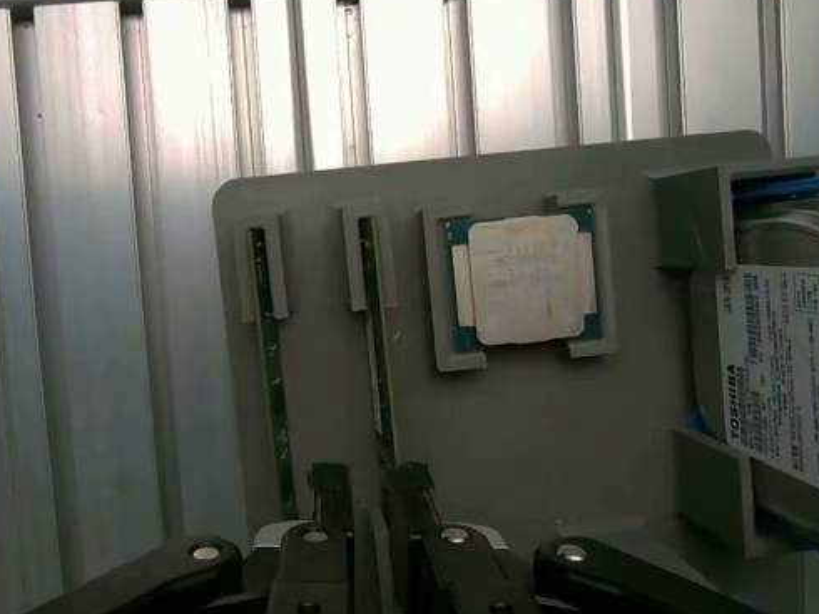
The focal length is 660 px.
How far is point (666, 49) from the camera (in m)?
0.248
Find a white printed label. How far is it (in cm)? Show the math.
Position in the image: (786, 320)
Opposite edges: (790, 268), (790, 472)
Apparent size = 472 − 268 = 204 px
Actual size ≈ 6.0 cm
Depth = focal length × actual size / apparent size = 660 × 6.0 / 204 = 19.4 cm
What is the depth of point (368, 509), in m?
0.239
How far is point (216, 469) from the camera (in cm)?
24.7
